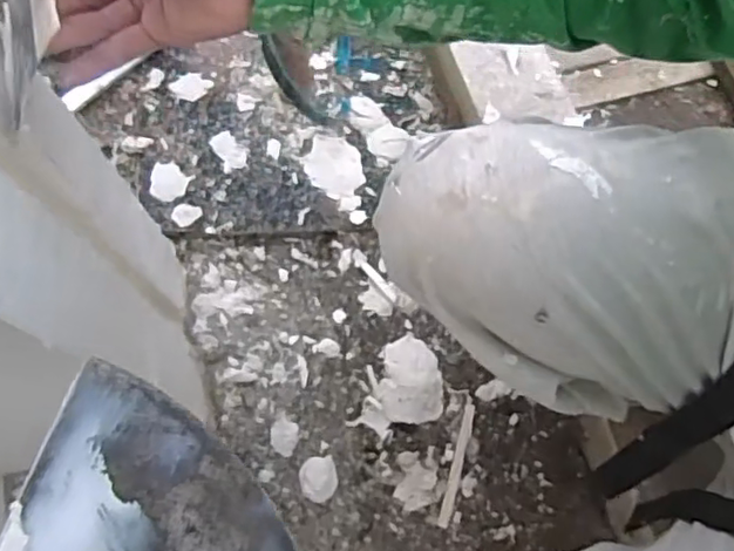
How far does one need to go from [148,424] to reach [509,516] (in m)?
0.660

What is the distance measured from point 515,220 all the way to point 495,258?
1.9cm

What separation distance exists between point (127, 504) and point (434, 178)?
191 mm

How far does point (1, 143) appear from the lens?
1.226 ft

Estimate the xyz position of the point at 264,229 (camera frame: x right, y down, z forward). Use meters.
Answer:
(-0.126, -0.059, 0.818)

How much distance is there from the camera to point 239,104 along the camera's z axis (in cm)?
85.3

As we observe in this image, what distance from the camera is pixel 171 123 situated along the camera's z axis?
83.5 cm

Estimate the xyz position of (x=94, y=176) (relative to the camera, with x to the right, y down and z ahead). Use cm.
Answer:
(-20.6, -7.6, 50.2)

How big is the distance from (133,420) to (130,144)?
0.685 m

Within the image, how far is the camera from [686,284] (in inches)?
13.31

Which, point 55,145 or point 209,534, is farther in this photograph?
point 55,145

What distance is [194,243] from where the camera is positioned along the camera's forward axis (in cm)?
80.7

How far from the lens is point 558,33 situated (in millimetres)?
363

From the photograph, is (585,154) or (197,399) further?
(197,399)

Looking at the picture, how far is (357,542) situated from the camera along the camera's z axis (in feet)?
2.603

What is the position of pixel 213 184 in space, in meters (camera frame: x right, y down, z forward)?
(-0.189, -0.114, 0.822)

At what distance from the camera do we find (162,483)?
203 mm

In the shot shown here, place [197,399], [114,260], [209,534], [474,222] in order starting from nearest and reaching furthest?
[209,534]
[474,222]
[114,260]
[197,399]

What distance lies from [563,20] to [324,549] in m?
0.641

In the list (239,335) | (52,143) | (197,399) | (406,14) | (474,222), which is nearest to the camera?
(474,222)

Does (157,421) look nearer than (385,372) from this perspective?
Yes

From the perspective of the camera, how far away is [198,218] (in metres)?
0.807

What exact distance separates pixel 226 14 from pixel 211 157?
1.720 feet
